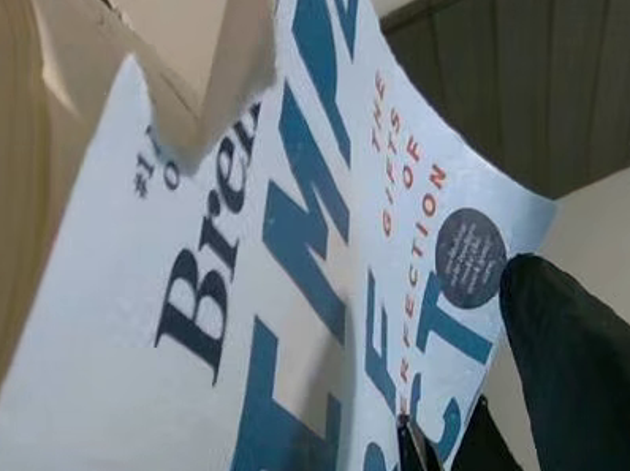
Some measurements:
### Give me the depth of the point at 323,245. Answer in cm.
Approx. 11.1 centimeters

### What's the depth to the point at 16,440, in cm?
Approx. 6.0 centimeters

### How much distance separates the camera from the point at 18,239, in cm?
Approx. 6.2 centimeters

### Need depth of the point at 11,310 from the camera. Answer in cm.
Approx. 6.1 centimeters

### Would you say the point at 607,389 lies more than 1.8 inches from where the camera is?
Yes

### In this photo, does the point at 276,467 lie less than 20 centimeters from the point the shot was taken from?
Yes

